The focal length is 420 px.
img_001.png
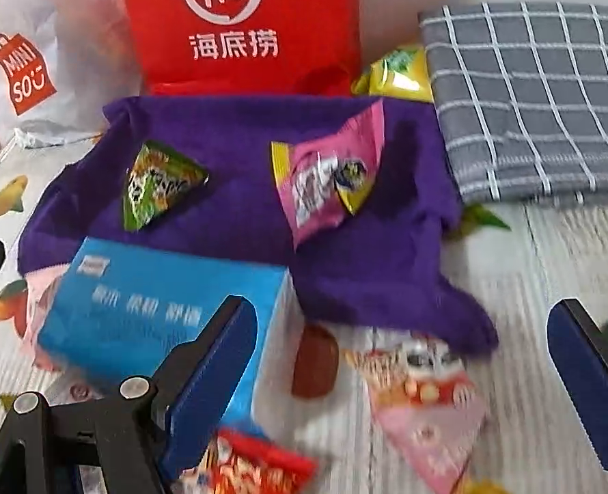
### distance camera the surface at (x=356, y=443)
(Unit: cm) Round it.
~22 cm

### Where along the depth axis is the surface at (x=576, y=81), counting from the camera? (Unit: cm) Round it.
~32 cm

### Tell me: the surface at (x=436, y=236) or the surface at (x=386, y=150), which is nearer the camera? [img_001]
the surface at (x=436, y=236)

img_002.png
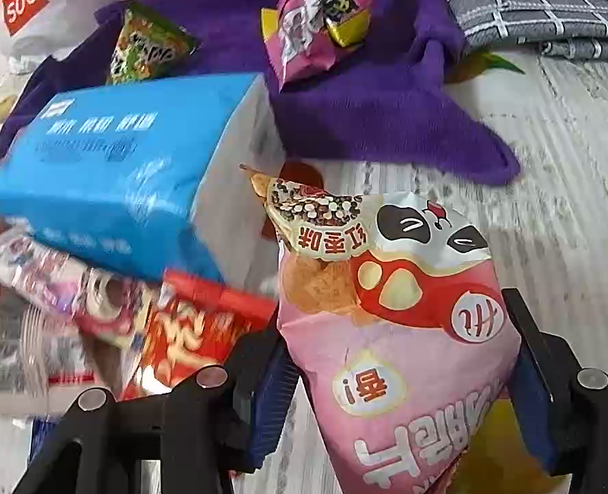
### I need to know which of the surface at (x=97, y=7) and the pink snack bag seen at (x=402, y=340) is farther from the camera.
the surface at (x=97, y=7)

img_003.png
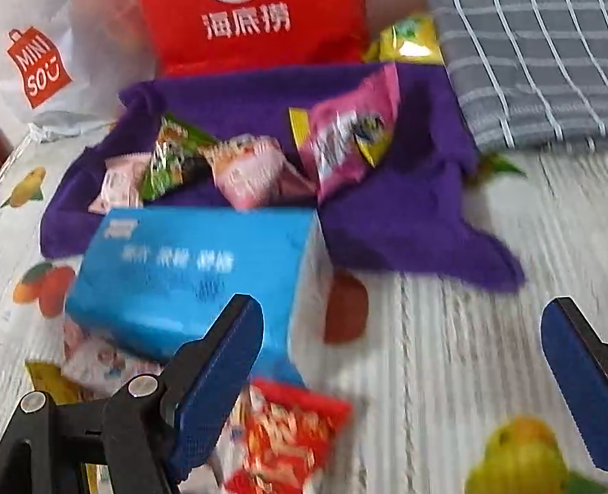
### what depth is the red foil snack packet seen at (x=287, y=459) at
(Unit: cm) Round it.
~19 cm

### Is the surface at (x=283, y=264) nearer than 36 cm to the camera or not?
yes

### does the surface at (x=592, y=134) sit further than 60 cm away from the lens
no

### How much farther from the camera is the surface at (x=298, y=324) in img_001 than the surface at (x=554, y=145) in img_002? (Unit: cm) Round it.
7 cm

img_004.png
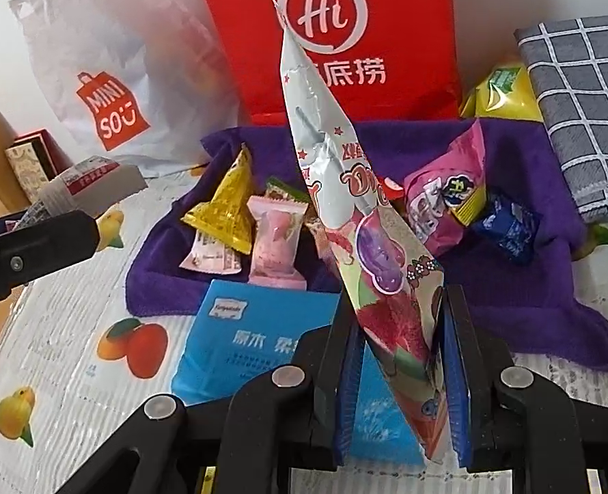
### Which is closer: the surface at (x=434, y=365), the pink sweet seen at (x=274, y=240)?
the surface at (x=434, y=365)

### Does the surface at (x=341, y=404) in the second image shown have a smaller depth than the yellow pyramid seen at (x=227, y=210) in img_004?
yes

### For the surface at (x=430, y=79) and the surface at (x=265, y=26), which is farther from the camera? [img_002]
the surface at (x=265, y=26)

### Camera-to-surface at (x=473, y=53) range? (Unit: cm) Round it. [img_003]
~32 cm

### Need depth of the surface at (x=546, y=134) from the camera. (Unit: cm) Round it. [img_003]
~28 cm

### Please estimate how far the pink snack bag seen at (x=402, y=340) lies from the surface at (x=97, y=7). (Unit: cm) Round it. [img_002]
~48 cm

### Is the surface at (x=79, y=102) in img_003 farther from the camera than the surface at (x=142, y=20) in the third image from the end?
yes

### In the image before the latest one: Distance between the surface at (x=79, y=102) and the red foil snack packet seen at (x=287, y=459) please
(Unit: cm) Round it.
~44 cm

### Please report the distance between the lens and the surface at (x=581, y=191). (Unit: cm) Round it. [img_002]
~17 cm

